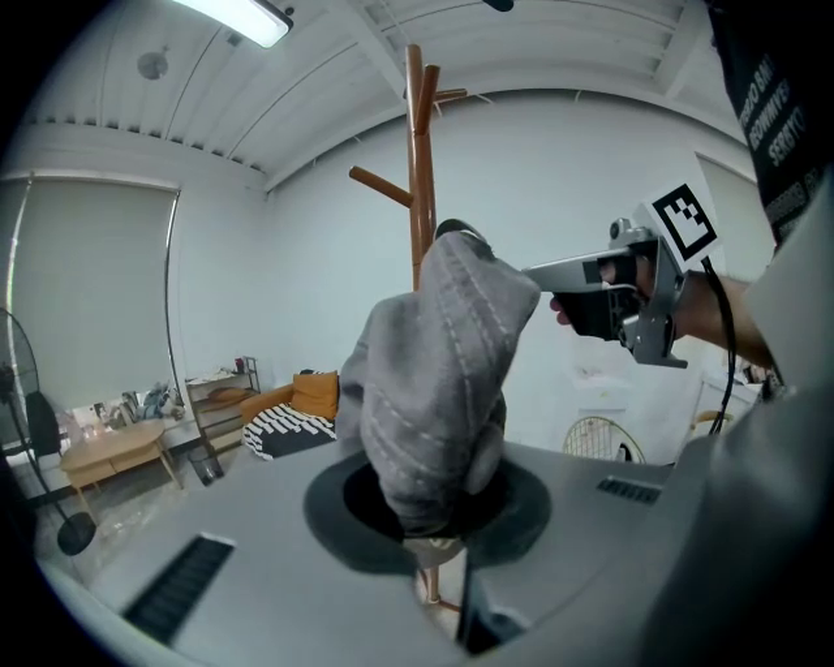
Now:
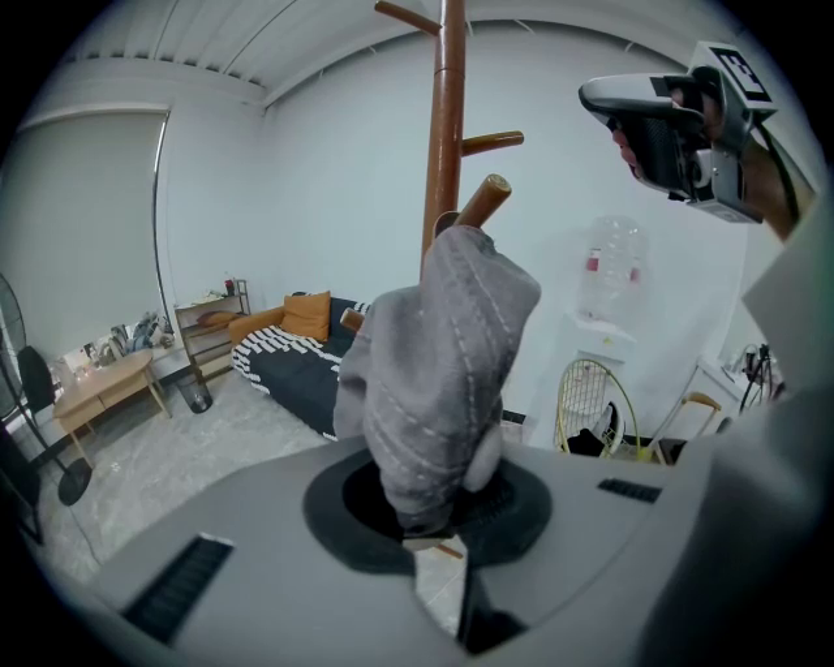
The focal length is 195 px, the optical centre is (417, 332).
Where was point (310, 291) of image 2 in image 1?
[318, 370]
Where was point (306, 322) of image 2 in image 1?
[316, 401]
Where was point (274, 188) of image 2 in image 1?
[279, 271]
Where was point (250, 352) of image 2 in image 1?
[262, 432]
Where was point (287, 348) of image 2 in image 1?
[298, 429]
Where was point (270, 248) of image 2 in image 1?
[278, 327]
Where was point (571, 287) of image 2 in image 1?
[563, 346]
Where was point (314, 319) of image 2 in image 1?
[323, 399]
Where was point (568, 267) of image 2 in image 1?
[558, 328]
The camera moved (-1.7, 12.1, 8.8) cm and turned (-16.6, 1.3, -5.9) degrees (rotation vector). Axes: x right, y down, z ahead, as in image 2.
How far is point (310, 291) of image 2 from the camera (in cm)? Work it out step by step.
In image 1: (318, 370)
Lens distortion: too large to triangulate
Depth ≈ 159.8 cm
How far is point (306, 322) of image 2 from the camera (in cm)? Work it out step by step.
In image 1: (316, 401)
Lens distortion: too large to triangulate
Depth ≈ 141.8 cm
